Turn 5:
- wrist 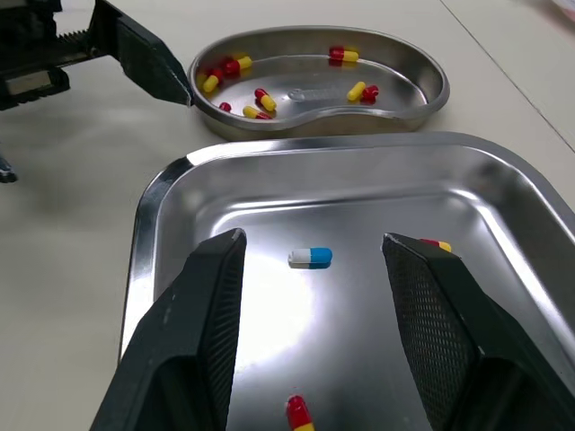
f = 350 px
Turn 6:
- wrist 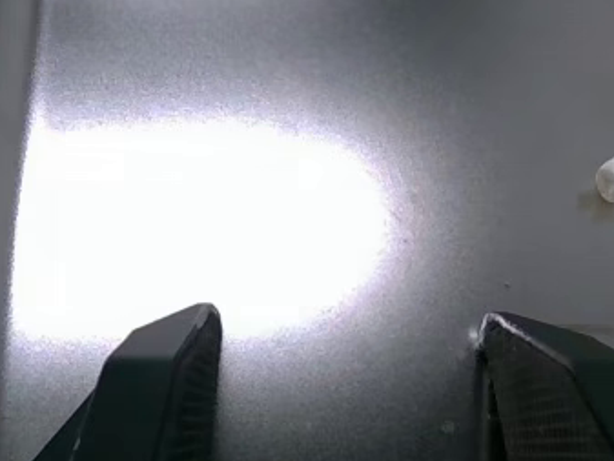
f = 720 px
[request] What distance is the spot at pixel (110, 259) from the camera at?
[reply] Relative to the camera, the spot at pixel (110, 259) sits at a depth of 10.5 cm.
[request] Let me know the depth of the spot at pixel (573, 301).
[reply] Measured from the camera, the spot at pixel (573, 301) is 10.9 cm away.
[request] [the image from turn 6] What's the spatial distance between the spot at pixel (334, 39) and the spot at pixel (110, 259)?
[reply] The real-world distance between the spot at pixel (334, 39) and the spot at pixel (110, 259) is approximately 5.3 cm.
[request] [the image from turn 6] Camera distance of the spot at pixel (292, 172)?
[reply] Relative to the camera, the spot at pixel (292, 172) sits at a depth of 11.3 cm.
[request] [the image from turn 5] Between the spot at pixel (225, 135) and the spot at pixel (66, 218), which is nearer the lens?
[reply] Of the two, the spot at pixel (66, 218) and the spot at pixel (225, 135), the one nearest the camera is the spot at pixel (66, 218).
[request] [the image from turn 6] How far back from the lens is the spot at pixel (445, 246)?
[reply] The camera sees the spot at pixel (445, 246) at a depth of 11.1 cm.
